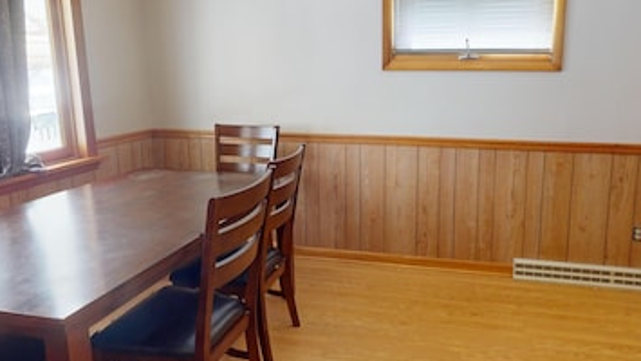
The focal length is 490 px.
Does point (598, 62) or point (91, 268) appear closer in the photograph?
point (91, 268)

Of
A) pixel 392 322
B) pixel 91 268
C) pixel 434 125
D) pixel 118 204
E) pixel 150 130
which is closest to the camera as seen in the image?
pixel 91 268

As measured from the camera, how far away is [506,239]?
303 centimetres

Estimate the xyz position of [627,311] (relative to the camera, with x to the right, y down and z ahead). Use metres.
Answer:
(1.66, 0.70, 2.54)

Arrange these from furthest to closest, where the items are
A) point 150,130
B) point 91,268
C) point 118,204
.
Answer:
point 150,130 → point 118,204 → point 91,268

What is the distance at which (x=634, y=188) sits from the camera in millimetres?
2730

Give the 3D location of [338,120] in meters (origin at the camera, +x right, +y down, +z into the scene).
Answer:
(0.13, -0.41, 3.24)

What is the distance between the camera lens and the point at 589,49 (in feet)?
8.69

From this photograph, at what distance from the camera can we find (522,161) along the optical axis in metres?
2.90

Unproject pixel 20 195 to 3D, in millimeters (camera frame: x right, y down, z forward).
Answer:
(-1516, 67, 2698)

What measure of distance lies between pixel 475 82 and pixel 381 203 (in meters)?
0.99

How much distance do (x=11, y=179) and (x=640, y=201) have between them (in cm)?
339

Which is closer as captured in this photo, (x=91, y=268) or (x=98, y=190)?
(x=91, y=268)

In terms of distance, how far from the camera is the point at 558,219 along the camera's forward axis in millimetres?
2908

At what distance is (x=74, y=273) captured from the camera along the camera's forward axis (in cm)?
149

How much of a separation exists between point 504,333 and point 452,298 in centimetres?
41

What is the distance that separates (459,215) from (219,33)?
202cm

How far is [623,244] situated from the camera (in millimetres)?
2819

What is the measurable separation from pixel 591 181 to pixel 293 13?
7.00ft

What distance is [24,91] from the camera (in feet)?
8.43

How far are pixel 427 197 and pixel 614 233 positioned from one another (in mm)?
1145

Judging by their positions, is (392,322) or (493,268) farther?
(493,268)

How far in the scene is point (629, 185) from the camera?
108 inches
